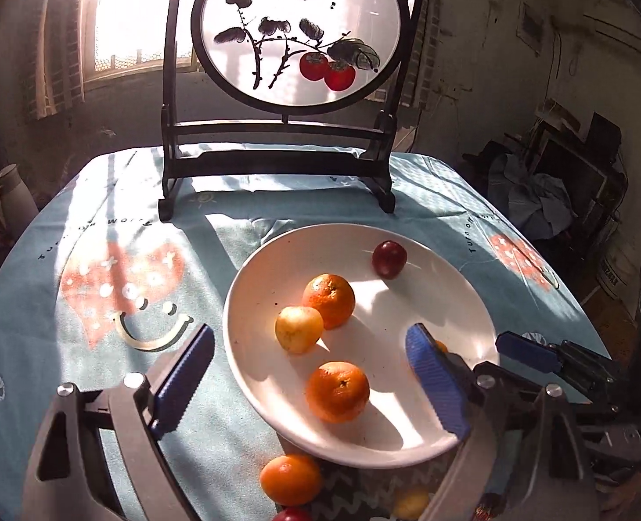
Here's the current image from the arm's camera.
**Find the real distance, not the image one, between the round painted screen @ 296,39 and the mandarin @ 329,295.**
33.3 cm

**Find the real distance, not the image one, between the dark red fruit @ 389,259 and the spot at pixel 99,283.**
31.4 cm

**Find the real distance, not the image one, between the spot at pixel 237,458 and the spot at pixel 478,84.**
151.4 cm

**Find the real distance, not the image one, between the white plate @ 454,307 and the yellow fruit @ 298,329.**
18.3 cm

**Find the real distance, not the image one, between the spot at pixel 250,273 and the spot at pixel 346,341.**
10.6 cm

